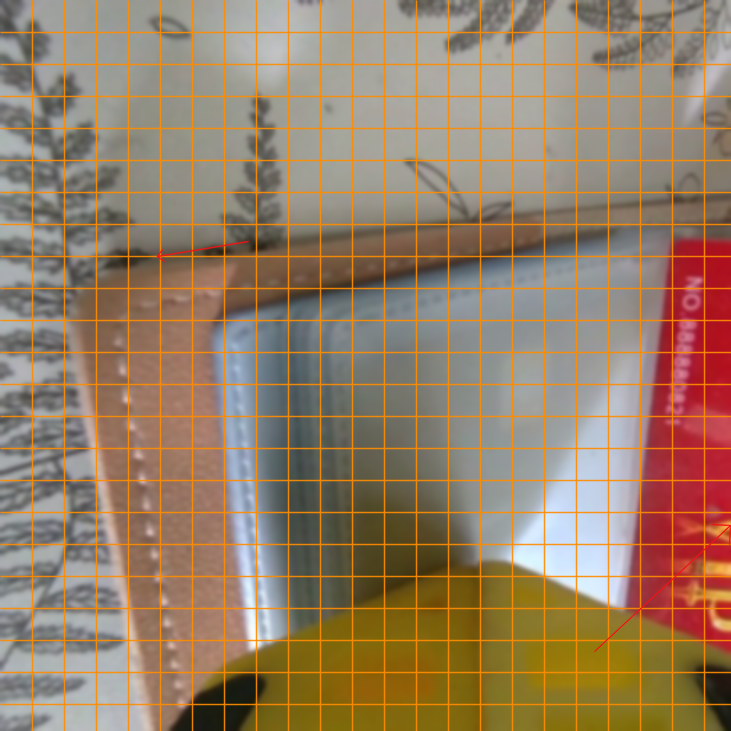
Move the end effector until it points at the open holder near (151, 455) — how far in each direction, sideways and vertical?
Left: 0.033 m and up: 0.034 m.
